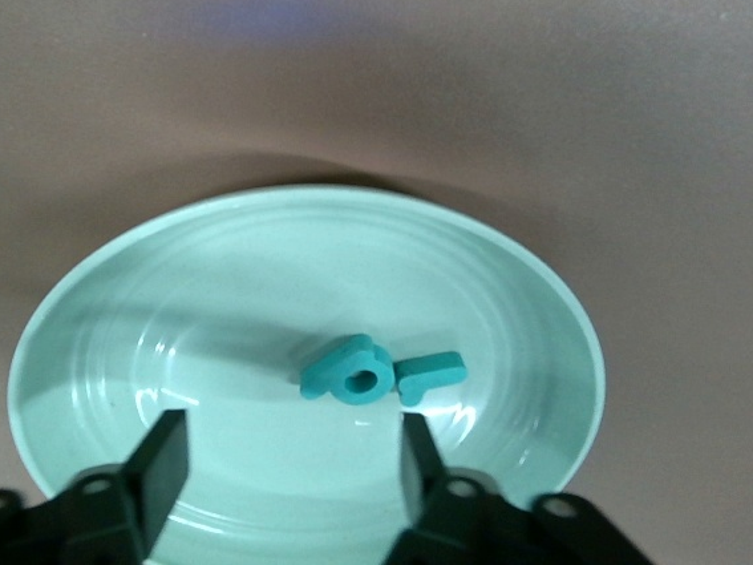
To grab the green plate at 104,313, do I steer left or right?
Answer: left
